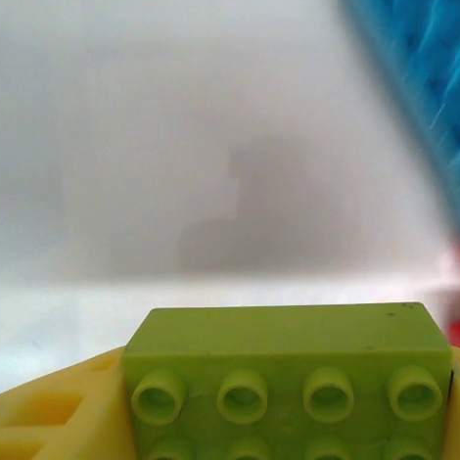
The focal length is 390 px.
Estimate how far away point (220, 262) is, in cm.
14.2
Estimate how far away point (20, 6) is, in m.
0.127
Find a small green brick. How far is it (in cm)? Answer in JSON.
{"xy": [325, 382], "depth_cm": 6.6}
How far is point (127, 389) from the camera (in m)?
0.072
